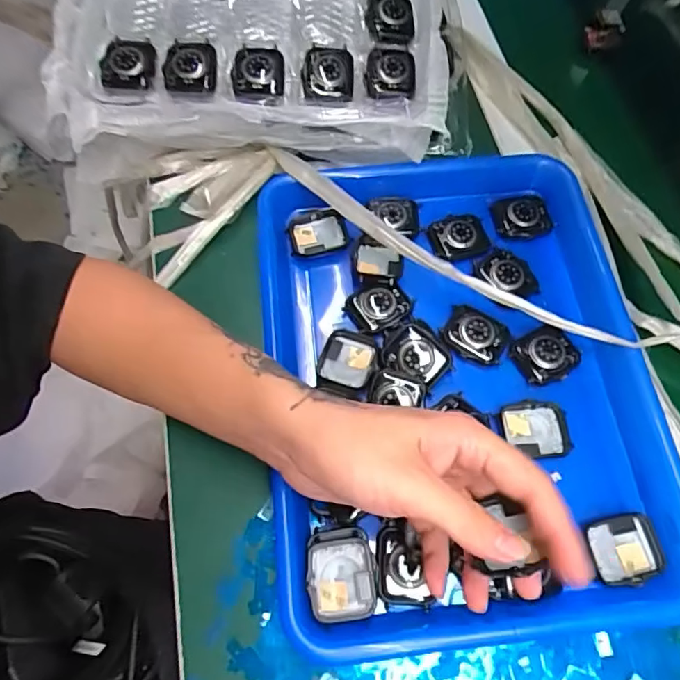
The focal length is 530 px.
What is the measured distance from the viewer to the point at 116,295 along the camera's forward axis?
33.4cm

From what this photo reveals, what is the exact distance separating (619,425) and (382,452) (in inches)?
8.18

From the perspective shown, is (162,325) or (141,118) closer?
(162,325)

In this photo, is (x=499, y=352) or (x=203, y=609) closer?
(x=203, y=609)

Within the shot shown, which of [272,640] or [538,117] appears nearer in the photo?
[272,640]

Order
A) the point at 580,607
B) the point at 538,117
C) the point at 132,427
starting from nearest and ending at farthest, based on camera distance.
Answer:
the point at 580,607 < the point at 538,117 < the point at 132,427

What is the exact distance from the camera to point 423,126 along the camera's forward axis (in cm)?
39.4

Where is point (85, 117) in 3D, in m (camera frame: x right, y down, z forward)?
(-0.187, -0.163, 0.387)

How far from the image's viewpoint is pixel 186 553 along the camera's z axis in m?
0.33

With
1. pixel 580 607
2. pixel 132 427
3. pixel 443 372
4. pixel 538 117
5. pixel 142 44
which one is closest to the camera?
pixel 580 607

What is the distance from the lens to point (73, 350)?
0.35m

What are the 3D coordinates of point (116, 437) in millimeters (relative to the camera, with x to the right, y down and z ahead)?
(-377, 165, 890)

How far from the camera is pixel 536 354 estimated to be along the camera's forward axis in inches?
14.61

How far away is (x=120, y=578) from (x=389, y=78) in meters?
0.44

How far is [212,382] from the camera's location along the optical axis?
0.29 metres

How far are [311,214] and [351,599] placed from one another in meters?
0.28

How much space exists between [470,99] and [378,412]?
0.35 meters

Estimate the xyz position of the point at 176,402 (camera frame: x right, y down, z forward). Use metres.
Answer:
(-0.099, 0.038, 0.317)

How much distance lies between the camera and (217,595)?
0.32 metres

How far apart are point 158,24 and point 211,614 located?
43.5 centimetres

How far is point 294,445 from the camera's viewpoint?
0.850ft

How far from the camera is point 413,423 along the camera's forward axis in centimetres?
24.8

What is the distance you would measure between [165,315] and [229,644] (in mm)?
198
